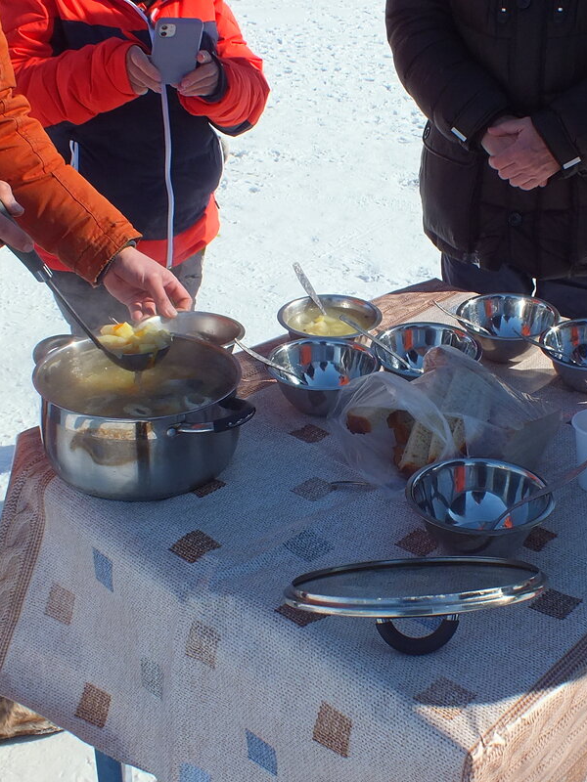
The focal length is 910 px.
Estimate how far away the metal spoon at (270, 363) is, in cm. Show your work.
Opposite edges: (236, 339), (303, 384)
Physical size across the view ~ 14.5 cm
Size in the image = sqrt((303 - 236)**2 + (384 - 339)**2) = 81 px
Depth = focal length * physical size / size in the image = 910 * 14.5 / 81 = 162.9 cm
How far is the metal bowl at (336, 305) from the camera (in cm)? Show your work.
Opposite edges: (277, 315), (382, 318)
Physical size across the view ~ 22.5 cm
Size in the image = sqrt((382 - 277)**2 + (318 - 315)**2) = 105 px
Depth = focal length * physical size / size in the image = 910 * 22.5 / 105 = 195.0 cm
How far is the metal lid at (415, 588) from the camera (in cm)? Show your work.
Opposite edges: (284, 593), (546, 582)
Physical size across the view ~ 31.8 cm
Size in the image = sqrt((546 - 284)**2 + (593 - 582)**2) = 262 px
Depth = focal length * physical size / size in the image = 910 * 31.8 / 262 = 110.5 cm
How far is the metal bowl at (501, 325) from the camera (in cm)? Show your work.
Opposite edges: (456, 319), (562, 319)
Physical size across the view ~ 22.2 cm
Size in the image = 562 - 456 = 106 px
Depth = focal length * physical size / size in the image = 910 * 22.2 / 106 = 190.6 cm
